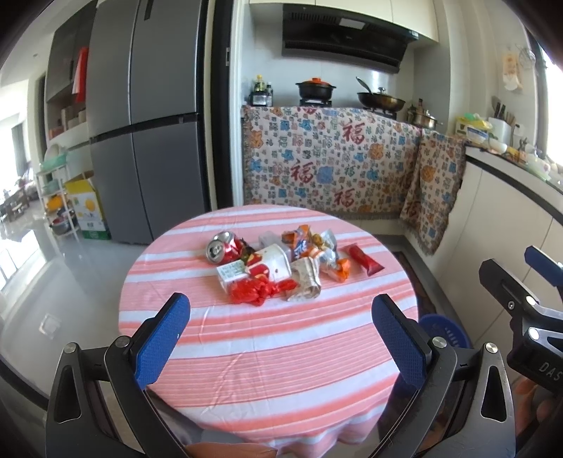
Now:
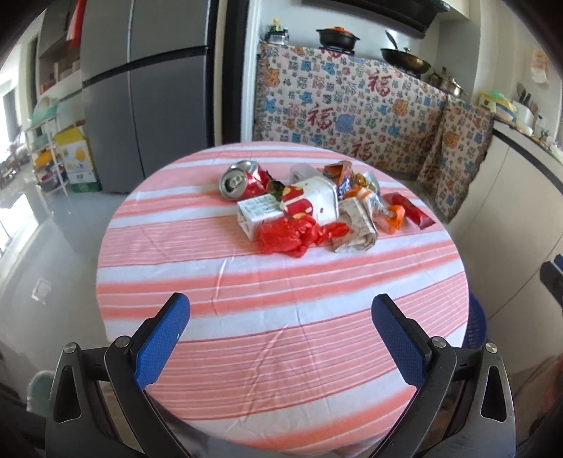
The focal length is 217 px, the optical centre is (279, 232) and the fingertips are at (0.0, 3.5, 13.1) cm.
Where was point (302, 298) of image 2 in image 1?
[257, 333]
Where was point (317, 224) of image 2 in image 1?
[272, 282]
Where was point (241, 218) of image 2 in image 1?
[220, 278]
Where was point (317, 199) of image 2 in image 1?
[272, 263]
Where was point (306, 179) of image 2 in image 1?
[267, 247]
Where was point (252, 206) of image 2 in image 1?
[226, 270]
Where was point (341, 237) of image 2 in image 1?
[291, 290]
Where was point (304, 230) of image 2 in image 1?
[259, 287]
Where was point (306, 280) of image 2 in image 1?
[263, 322]
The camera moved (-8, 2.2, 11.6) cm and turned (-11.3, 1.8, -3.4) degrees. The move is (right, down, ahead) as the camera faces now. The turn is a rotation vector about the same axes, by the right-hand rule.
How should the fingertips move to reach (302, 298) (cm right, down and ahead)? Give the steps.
Match in image 1: (257, 333)
Lens distortion: small
With the camera's turn undone = (257, 333) rotated by (11.3, -1.8, 3.4) degrees = (247, 283)
Shift in x = 247 - 302 = -55 px
Pixels from centre = 247 - 279 = -32 px
Depth = (focal length * move right - pixels from centre * move ahead) / shift = (217 * (-8) - (-32) * 11.6) / (-55) = (-1736 - (-371.2)) / (-55) = -1364.8 / (-55) = 24.8 cm
Right of the camera = (x - centre x) * depth / focal length = (302 - 279) * 24.8 / 217 = 2.6 cm
Down from the camera = (y - centre y) * depth / focal length = (298 - 232) * 24.8 / 217 = 7.5 cm
Offset = (right, down, depth) - fingertips = (2.6, 7.5, 24.8) - (0.0, 3.5, 13.1) = (2.6, 4.0, 11.7) cm
Between the fingers? no
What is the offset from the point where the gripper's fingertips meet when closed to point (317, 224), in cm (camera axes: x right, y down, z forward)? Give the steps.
Match in image 1: (272, 282)
Lens distortion: small
With the camera's turn undone = (272, 282) rotated by (11.3, -1.8, 3.4) degrees = (264, 238)
Shift in x = 264 - 317 = -53 px
Pixels from centre = 264 - 279 = -15 px
Depth = (focal length * move right - pixels from centre * move ahead) / shift = (217 * (-8) - (-15) * 11.6) / (-53) = (-1736 - (-174)) / (-53) = -1562 / (-53) = 29.5 cm
Right of the camera = (x - centre x) * depth / focal length = (317 - 279) * 29.5 / 217 = 5.2 cm
Down from the camera = (y - centre y) * depth / focal length = (224 - 232) * 29.5 / 217 = -1.1 cm
Offset = (right, down, depth) - fingertips = (5.2, -1.1, 29.5) - (0.0, 3.5, 13.1) = (5.2, -4.6, 16.4) cm
Between the fingers? no
